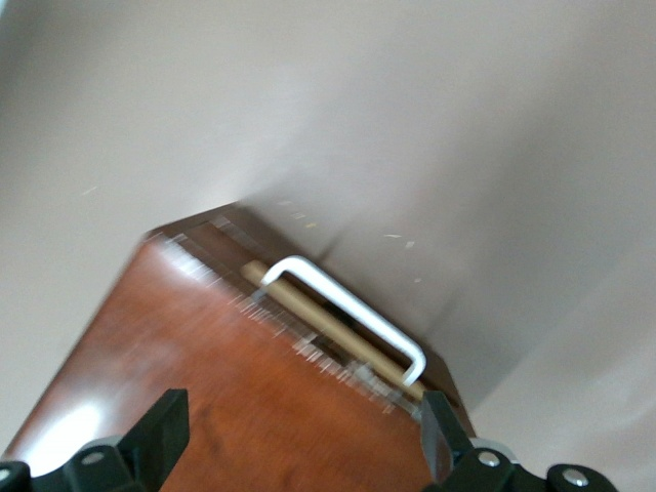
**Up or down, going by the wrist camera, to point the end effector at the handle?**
up

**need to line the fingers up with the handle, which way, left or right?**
left

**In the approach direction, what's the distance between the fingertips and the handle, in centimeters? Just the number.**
18.2

